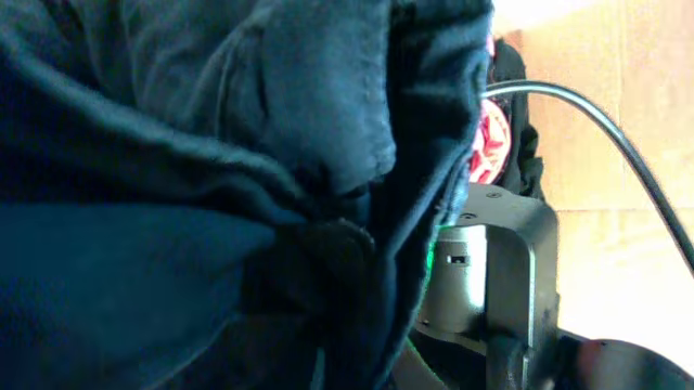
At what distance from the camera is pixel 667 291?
61.6 cm

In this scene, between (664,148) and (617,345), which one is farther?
(664,148)

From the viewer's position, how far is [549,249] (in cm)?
14.0

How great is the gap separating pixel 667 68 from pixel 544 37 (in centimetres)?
22.6

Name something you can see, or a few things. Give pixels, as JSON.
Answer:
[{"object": "cloth", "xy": [217, 163]}]

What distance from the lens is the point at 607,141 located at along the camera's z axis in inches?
26.34

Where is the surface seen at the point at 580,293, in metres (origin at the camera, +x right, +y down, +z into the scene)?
(0.468, 0.197, 0.707)

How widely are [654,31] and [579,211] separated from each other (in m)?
0.342

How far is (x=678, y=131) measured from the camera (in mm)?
598

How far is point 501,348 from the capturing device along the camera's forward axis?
0.465ft

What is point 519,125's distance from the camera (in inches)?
25.16

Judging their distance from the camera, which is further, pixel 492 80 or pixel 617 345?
pixel 492 80

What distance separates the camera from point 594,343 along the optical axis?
165 millimetres

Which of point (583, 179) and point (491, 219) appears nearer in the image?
point (491, 219)

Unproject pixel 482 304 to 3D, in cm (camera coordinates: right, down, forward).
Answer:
(5.6, 4.6, 14.8)

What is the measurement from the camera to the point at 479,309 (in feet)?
0.487

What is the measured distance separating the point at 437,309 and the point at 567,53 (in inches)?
30.49

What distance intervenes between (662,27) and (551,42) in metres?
0.176
